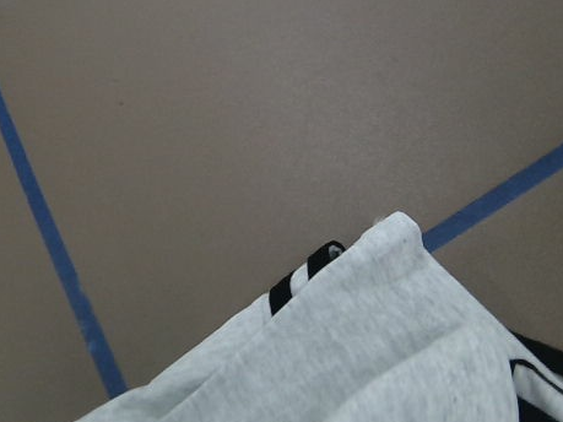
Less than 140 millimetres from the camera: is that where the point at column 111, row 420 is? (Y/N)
N.
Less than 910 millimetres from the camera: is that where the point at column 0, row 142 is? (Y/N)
Y.
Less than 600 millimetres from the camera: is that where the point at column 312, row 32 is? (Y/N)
Y.
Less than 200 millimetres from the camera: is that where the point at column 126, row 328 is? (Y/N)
N.
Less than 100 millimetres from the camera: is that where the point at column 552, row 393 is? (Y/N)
N.
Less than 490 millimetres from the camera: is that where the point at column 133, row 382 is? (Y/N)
Y.
